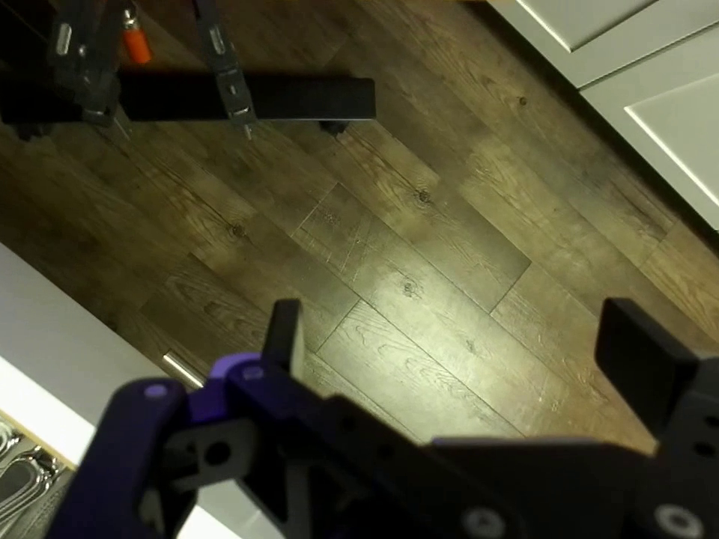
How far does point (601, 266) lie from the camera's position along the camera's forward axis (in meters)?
1.235

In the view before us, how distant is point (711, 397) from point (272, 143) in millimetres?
1073

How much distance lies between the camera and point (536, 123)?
3.923ft

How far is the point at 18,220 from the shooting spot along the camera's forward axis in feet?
3.417

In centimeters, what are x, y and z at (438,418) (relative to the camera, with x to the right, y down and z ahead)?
(17.0, 32.2, 119.1)

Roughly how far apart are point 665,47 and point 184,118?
2.684 feet

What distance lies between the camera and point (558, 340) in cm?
122.7

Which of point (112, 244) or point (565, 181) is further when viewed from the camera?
point (565, 181)

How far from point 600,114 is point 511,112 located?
17.4 centimetres

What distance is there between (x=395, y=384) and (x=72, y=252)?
0.702m

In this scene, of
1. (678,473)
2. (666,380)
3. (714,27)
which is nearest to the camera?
(678,473)

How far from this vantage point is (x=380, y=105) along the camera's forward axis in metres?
1.141

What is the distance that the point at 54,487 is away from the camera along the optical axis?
0.375m

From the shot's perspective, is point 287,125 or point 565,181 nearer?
point 287,125

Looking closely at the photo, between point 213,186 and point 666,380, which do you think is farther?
point 213,186

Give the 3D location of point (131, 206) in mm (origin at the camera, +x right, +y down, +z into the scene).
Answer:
(-449, -125, 1074)

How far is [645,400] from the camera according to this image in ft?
0.451

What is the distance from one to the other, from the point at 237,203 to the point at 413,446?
1.063 metres

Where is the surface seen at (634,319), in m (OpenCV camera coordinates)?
(0.071, 0.013, 0.144)

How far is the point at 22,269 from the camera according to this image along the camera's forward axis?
0.389 meters

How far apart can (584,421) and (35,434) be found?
1.207 metres

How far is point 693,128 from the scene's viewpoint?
0.941 meters

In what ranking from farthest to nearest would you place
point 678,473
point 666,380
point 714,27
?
point 714,27 → point 666,380 → point 678,473
